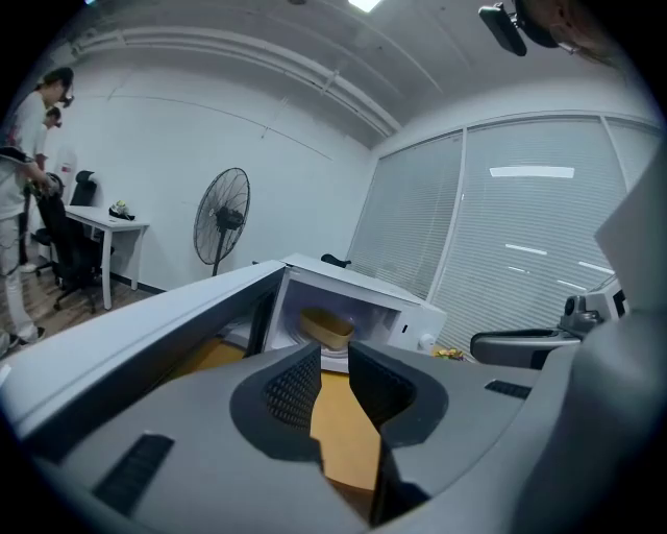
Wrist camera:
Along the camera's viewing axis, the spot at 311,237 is 1.750 m out.
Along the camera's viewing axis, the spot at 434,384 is 0.043 m out.
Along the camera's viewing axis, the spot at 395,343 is 0.364 m out.
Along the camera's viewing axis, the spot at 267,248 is 1.570 m out.
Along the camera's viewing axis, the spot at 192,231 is 1.208 m out.
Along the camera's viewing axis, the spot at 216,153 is 1.133 m out.
